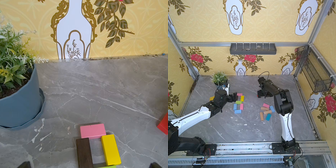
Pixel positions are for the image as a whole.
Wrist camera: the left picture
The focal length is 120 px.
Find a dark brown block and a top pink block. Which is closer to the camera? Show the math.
Dark brown block: pixel (84, 154), depth ≈ 25.6 cm
Top pink block: pixel (92, 130), depth ≈ 28.7 cm
Comparison: 25.6 < 28.7
Closer: dark brown block
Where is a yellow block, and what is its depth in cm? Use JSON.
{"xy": [110, 149], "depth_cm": 26.5}
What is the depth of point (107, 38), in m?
0.460
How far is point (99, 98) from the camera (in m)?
0.364
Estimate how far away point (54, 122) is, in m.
0.306
